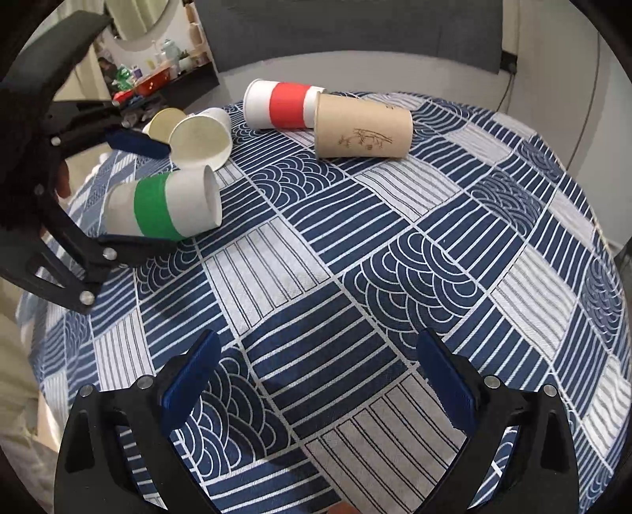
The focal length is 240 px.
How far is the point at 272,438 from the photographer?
107mm

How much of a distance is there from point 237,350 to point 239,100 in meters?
1.171

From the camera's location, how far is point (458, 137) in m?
0.234

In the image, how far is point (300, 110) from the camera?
0.778 feet

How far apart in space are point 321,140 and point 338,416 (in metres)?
0.201

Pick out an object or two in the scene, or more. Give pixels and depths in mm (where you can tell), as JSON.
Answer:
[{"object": "round table", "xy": [434, 245], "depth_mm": 159}, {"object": "green-band cup", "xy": [164, 208]}]

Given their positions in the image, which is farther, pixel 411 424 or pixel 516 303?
pixel 516 303

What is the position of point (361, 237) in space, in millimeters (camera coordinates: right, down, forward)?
(33, -18, 171)

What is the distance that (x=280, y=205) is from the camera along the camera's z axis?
0.200 meters

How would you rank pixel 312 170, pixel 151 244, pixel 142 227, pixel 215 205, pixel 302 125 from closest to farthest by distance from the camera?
pixel 151 244 → pixel 142 227 → pixel 215 205 → pixel 312 170 → pixel 302 125

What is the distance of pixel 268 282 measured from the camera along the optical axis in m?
0.162

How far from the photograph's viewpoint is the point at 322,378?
0.407ft

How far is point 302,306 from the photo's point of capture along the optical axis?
0.488 ft

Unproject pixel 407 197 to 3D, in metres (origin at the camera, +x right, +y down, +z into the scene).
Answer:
(0.077, -0.054, 0.186)

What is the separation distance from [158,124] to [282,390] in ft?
1.312

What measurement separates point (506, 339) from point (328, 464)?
0.131 metres

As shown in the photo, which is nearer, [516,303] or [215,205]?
[516,303]

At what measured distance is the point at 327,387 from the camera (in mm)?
121
